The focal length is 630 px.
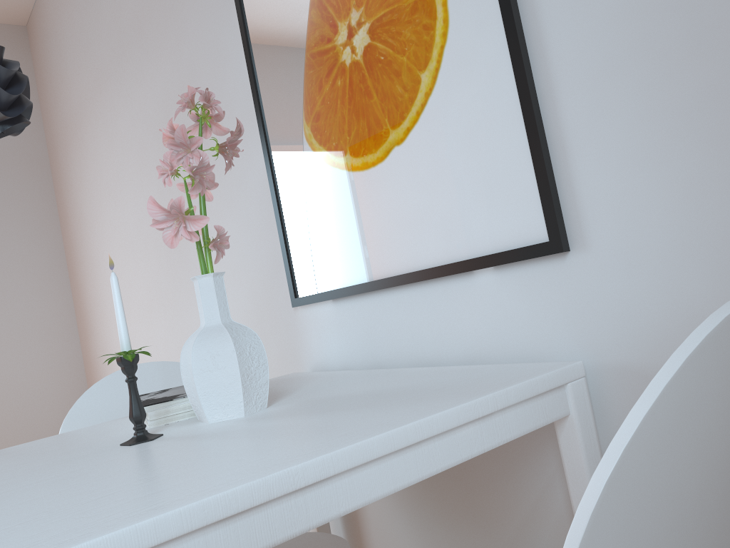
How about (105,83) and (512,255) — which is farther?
(105,83)

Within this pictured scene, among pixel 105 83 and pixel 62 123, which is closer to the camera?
pixel 105 83

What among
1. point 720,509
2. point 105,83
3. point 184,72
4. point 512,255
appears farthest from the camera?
point 105,83

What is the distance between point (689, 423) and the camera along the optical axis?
43 cm

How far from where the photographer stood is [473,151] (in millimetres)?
1068

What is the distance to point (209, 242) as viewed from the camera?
106 centimetres

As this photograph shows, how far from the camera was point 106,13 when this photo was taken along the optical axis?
2.46 metres

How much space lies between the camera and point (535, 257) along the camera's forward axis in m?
0.99

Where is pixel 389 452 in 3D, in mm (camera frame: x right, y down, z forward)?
(48, 205, 702)

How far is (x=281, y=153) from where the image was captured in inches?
61.1

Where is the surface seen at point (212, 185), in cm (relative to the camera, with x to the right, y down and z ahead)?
(-22, -13, 105)

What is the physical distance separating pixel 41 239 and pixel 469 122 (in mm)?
2964

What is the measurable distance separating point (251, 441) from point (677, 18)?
76 cm

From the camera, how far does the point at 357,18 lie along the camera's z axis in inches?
49.8

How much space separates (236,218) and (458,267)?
867mm

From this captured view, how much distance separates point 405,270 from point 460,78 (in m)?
0.38

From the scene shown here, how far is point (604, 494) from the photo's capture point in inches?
15.0

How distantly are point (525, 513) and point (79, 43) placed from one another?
2.65 m

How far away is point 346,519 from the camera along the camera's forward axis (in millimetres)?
1539

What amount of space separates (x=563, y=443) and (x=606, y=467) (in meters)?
0.58

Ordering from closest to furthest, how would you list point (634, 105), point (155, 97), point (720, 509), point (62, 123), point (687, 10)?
point (720, 509), point (687, 10), point (634, 105), point (155, 97), point (62, 123)

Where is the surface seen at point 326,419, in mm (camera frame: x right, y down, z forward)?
(-26, 205, 849)

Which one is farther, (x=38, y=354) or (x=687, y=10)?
(x=38, y=354)
